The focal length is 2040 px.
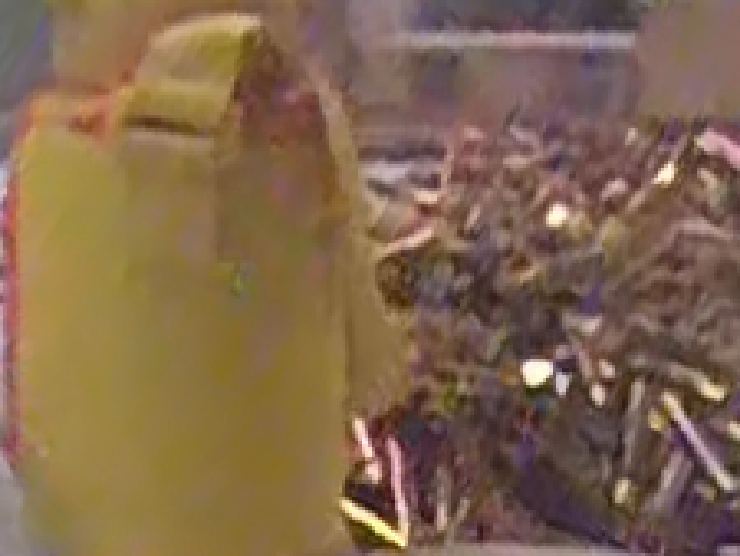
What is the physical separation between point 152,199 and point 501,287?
0.209m

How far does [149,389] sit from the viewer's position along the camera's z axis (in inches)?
20.18

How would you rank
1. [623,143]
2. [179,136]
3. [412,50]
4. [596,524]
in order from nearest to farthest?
[179,136] < [596,524] < [623,143] < [412,50]

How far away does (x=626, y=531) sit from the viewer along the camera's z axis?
2.179 ft

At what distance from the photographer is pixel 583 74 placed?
1118 mm

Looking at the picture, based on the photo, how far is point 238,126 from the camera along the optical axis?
1.587 feet

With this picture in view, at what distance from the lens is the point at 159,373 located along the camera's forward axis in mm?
508

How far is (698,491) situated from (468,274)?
0.368 ft

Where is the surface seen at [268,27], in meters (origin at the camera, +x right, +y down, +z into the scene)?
(-0.024, -0.058, 0.481)

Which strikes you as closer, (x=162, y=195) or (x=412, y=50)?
(x=162, y=195)

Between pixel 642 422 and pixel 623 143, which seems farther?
pixel 623 143

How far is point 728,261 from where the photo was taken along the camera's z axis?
0.997 meters

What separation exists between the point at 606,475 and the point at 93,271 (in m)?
0.230

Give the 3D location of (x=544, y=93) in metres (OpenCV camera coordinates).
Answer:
(0.099, -0.104, 1.156)

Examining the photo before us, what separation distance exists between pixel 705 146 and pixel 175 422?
2.291 feet

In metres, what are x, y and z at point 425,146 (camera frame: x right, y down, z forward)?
(0.035, -0.082, 1.269)

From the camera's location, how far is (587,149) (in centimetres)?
114.6

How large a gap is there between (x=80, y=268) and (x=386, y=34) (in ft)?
2.535

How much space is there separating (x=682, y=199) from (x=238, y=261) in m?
0.545

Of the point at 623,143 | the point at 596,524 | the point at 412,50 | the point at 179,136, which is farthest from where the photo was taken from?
the point at 412,50

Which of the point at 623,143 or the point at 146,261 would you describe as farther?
the point at 623,143

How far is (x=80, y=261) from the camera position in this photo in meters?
0.506

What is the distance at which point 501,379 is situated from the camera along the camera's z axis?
0.650 metres
